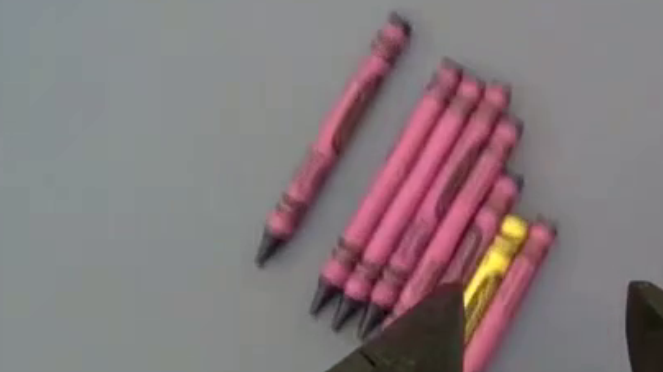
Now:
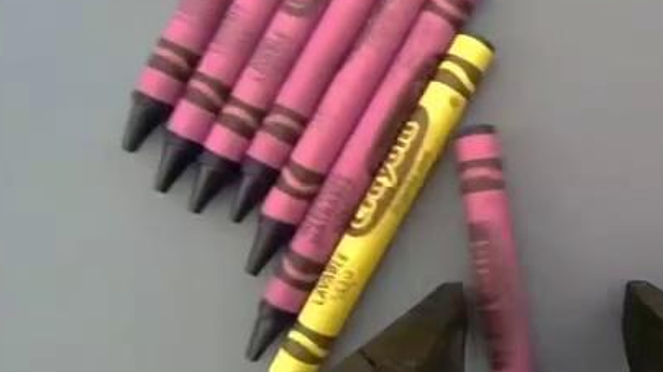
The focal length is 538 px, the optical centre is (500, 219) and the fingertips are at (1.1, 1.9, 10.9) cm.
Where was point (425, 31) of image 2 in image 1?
[483, 220]
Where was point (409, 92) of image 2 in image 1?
[474, 256]
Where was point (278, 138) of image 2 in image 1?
[389, 289]
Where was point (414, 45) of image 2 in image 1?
[474, 226]
